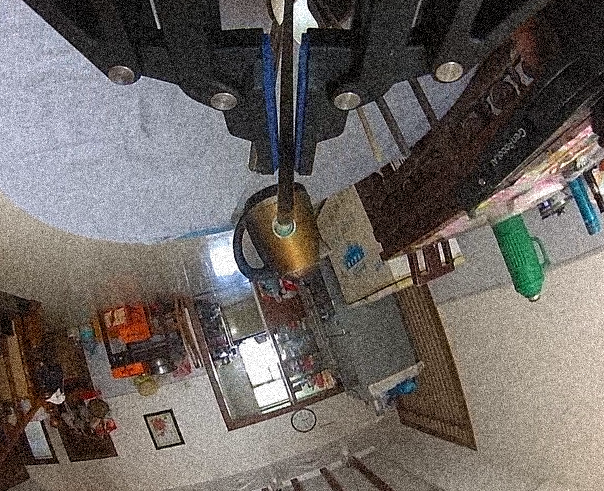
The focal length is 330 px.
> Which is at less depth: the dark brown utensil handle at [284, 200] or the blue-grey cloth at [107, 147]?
the dark brown utensil handle
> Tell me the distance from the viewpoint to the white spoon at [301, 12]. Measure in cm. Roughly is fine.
21 centimeters
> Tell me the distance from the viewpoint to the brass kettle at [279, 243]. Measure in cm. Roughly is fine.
73 centimeters
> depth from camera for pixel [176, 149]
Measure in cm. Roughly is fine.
48 centimeters
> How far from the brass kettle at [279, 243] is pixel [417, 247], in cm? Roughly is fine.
54 centimeters
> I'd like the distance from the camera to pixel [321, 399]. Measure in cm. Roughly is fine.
454 centimeters
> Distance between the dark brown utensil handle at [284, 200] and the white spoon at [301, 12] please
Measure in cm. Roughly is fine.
18 centimeters
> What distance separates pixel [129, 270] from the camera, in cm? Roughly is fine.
266 centimeters
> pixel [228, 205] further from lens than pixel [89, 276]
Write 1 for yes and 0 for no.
0
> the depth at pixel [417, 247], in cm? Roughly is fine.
106 centimeters
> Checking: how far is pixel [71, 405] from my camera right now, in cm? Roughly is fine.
376 centimeters
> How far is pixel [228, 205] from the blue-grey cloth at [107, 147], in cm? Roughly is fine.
37 centimeters
